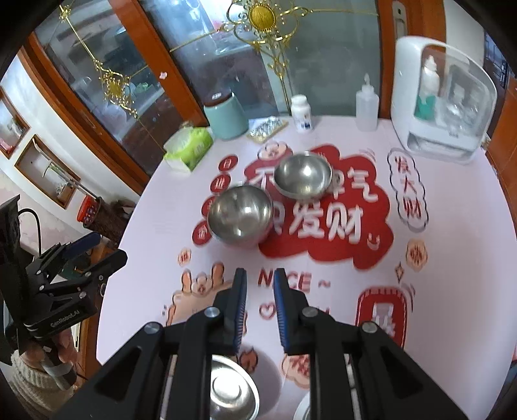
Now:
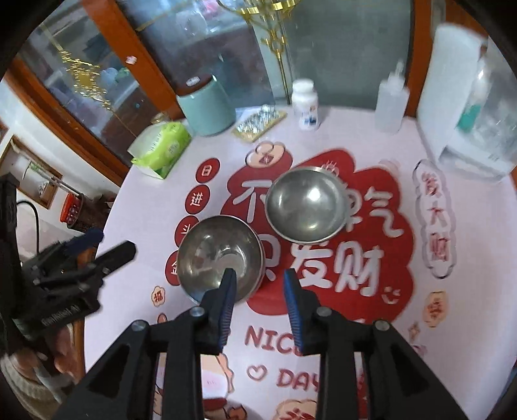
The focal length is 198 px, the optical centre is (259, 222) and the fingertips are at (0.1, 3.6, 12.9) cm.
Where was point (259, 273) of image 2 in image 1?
[269, 226]
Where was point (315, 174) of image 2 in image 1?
[308, 157]
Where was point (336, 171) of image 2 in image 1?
[325, 158]
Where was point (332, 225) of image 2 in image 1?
[321, 187]
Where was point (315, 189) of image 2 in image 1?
[308, 166]
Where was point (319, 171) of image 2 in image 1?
[311, 155]
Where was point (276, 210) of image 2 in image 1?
[281, 179]
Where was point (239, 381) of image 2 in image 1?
[252, 321]
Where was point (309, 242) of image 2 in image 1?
[305, 202]
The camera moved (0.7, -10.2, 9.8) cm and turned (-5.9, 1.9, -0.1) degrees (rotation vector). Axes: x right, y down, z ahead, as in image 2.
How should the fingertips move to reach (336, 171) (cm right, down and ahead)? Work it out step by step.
Same point in image 1: (325, 158)
Lens distortion: too large to triangulate
Depth: about 31.7 cm
Right of the camera: about 13.4 cm
Down from the camera: about -8.9 cm
Offset = (right, down, depth) - fingertips = (13.4, -8.9, 31.7) - (0.1, 3.6, 12.9) = (13.3, -12.5, 18.8) cm
Between the fingers? no
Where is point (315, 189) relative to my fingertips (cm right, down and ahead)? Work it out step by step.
Same point in image 1: (308, 166)
Lens distortion: too large to triangulate
Depth: about 26.5 cm
Right of the camera: about 7.7 cm
Down from the camera: about -4.5 cm
Offset = (right, down, depth) - fingertips = (7.7, -4.5, 26.5) - (0.1, 3.6, 12.9) = (7.6, -8.1, 13.6) cm
Between the fingers? no
